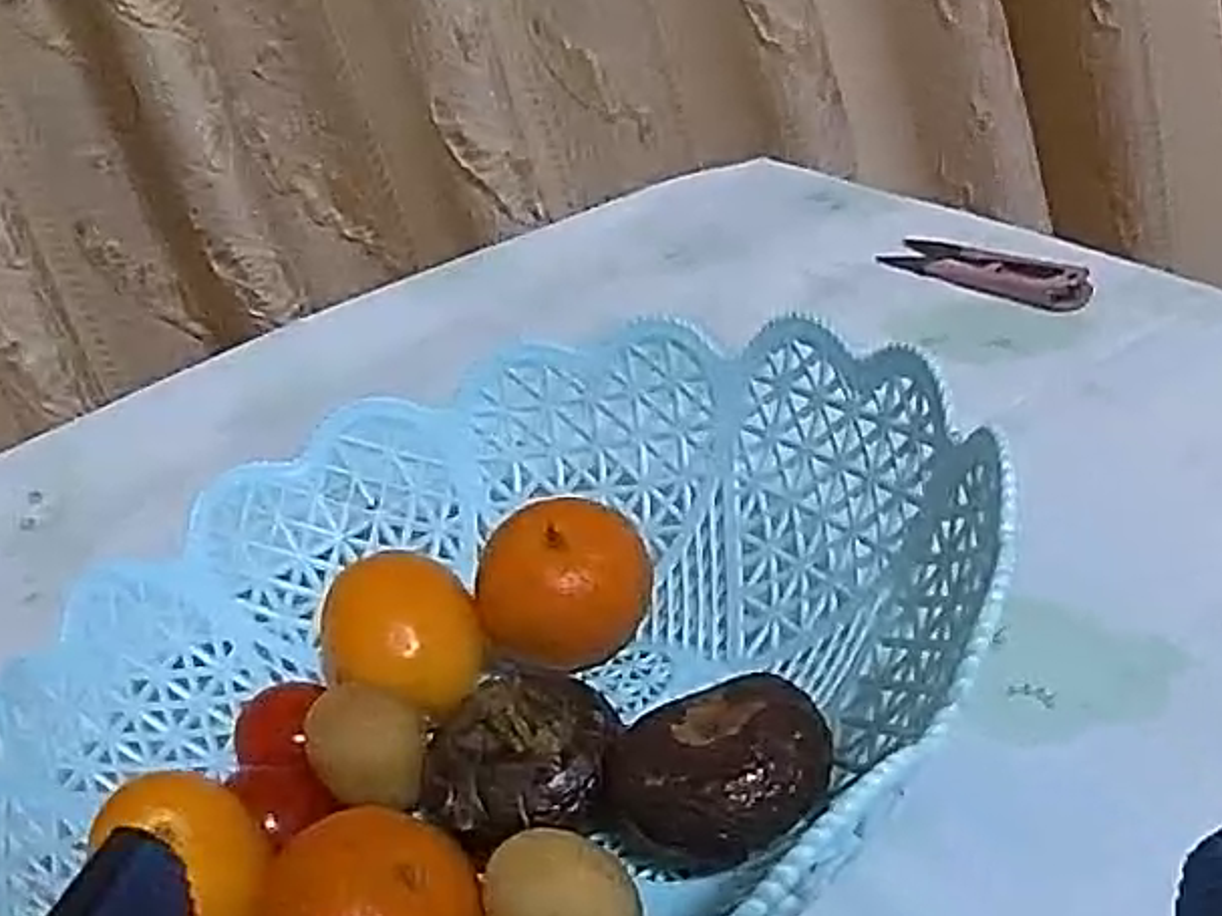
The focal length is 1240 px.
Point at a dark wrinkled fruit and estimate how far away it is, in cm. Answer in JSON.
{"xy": [725, 772], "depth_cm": 20.0}
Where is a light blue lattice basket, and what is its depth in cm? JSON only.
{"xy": [804, 490], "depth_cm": 27.0}
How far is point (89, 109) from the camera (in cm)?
70.6
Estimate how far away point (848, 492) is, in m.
0.257
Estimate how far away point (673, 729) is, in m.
0.212
